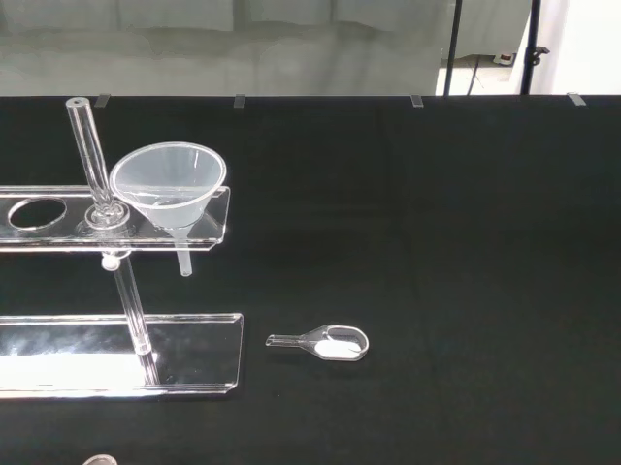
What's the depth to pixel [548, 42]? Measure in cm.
Roughly 143.1 cm from the viewpoint.
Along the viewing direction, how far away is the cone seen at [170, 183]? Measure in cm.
Roughly 51.6 cm.
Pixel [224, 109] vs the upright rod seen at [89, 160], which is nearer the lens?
That's the upright rod seen at [89, 160].
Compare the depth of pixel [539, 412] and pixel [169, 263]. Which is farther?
Pixel [169, 263] sits farther back.
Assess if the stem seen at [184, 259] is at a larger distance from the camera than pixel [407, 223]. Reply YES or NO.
NO
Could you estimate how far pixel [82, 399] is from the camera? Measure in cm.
It's roughly 57.2 cm from the lens.
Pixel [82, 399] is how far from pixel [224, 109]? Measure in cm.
approx 58.3 cm
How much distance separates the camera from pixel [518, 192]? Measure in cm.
Approximately 84.6 cm.
